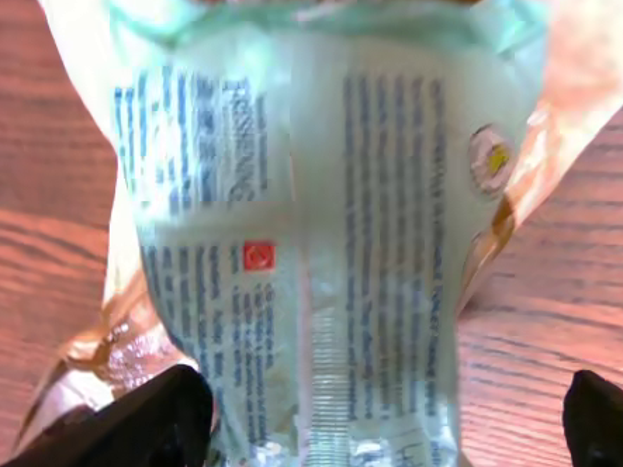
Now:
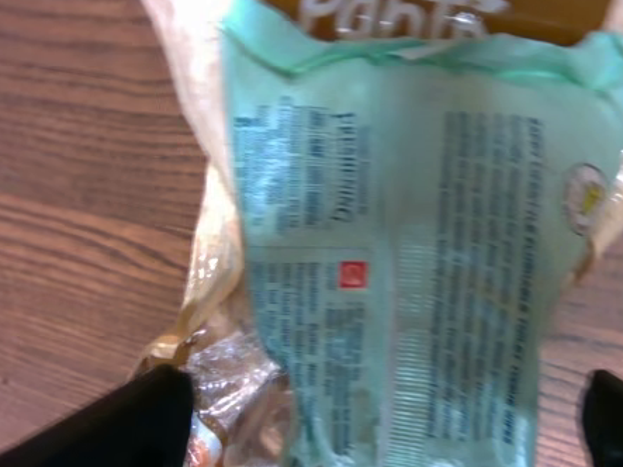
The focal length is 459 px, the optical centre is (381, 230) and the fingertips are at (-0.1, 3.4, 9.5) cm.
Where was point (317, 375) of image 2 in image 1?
[226, 365]
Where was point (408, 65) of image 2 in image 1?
[299, 28]
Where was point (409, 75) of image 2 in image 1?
[302, 39]
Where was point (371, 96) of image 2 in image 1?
[263, 63]
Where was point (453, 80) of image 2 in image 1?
[348, 43]
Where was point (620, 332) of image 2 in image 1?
[551, 300]
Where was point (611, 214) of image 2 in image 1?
[531, 181]
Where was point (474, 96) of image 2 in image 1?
[372, 59]
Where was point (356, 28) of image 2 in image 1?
out of view
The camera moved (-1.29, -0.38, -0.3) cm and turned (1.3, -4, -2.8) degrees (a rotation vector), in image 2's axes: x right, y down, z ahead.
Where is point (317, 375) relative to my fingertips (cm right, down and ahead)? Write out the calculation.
Same point in image 1: (226, 365)
Lens distortion: small
Corrected for the turn = (226, 365) rotated by (-1.3, 4, 2.8) degrees = (254, 367)
Disparity in x = 254 - 317 = -63 px
Pixels from centre = 254 - 381 = -127 px
Depth = (focal length * move right - pixels from centre * move ahead) / disparity = (459 * (-1.29) - (-127) * (-0.3)) / (-63) = (-592.11 - 38.1) / (-63) = -630.21 / (-63) = 10.0 cm
Right of the camera = (x - centre x) * depth / focal length = (317 - 381) * 10.0 / 459 = -1.4 cm
Down from the camera = (y - centre y) * depth / focal length = (375 - 230) * 10.0 / 459 = 3.2 cm
Offset = (right, down, depth) - fingertips = (-1.4, 3.2, 10.0) - (-0.1, 3.4, 9.5) = (-1.3, -0.2, 0.5) cm
Between the fingers? maybe
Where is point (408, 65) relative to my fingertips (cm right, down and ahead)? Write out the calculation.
Same point in image 1: (299, 28)
Lens distortion: small
Corrected for the turn = (299, 28) rotated by (-1.3, 4, 2.8) degrees = (342, 39)
Disparity in x = 342 - 408 = -66 px
Pixels from centre = 342 - 381 = -39 px
Depth = (focal length * move right - pixels from centre * move ahead) / disparity = (459 * (-1.29) - (-39) * (-0.3)) / (-66) = (-592.11 - 11.7) / (-66) = -603.81 / (-66) = 9.1 cm
Right of the camera = (x - centre x) * depth / focal length = (408 - 381) * 9.1 / 459 = 0.5 cm
Down from the camera = (y - centre y) * depth / focal length = (65 - 230) * 9.1 / 459 = -3.3 cm
Offset = (right, down, depth) - fingertips = (0.5, -3.3, 9.1) - (-0.1, 3.4, 9.5) = (0.6, -6.7, -0.4) cm
Between the fingers? no
